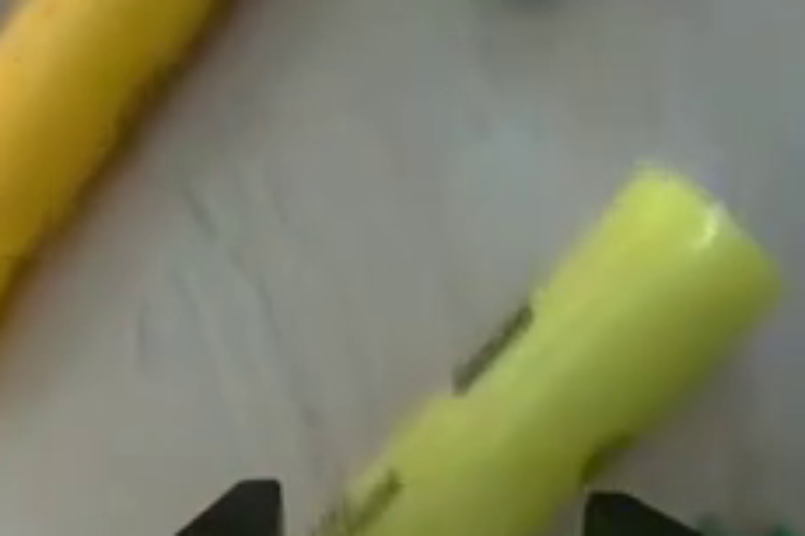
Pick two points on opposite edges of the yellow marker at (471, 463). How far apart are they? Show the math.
Real size ~ 1.7 cm
Opposite edges: (417, 412), (543, 530)
Size in pixels = sqrt((543 - 417)**2 + (530 - 412)**2) = 173 px
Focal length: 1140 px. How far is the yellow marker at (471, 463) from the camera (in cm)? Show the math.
Depth = focal length * real size / size in pixels = 1140 * 1.7 / 173 = 11.2 cm
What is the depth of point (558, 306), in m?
0.113
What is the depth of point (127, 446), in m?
0.135
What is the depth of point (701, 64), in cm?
12.5
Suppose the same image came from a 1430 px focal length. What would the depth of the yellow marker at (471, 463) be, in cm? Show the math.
Depth = focal length * real size / size in pixels = 1430 * 1.7 / 173 = 14.1 cm
